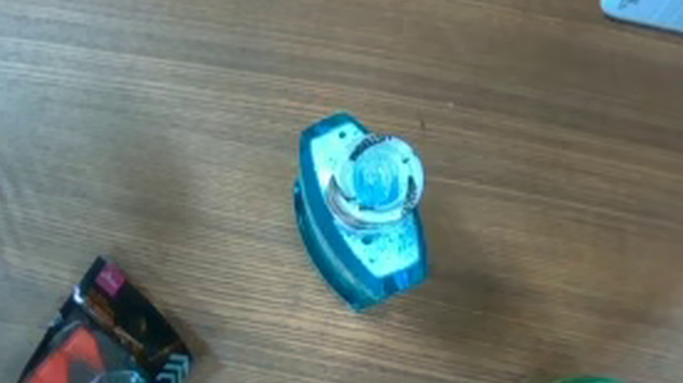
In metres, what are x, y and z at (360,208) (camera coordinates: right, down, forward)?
(0.006, 0.006, 0.270)

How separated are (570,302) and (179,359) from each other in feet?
0.703

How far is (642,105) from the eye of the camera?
1.545 feet

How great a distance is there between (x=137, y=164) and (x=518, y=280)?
8.73 inches

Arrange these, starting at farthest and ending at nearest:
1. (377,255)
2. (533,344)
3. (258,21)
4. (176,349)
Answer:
(258,21) → (533,344) → (176,349) → (377,255)

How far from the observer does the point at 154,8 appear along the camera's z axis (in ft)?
1.529

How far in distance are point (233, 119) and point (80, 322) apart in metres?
0.139

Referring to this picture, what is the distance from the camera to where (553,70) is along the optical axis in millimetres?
472

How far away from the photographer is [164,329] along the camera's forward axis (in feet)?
1.348

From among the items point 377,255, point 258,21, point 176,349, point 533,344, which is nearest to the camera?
point 377,255

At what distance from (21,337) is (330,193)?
23.1cm

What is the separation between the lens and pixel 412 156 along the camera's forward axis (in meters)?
0.274

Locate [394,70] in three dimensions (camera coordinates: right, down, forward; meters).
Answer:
(0.030, -0.070, 0.467)

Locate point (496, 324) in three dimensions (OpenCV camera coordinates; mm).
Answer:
(85, 73, 440)

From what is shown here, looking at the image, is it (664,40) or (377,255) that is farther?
(664,40)

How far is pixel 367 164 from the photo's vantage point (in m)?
0.273

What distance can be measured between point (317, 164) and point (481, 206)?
0.168m

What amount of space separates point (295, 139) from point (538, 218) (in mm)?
144

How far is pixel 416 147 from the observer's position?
18.04 inches

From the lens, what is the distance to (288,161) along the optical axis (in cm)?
45.2

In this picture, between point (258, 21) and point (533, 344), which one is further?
point (258, 21)

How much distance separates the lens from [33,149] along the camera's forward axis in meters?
0.445
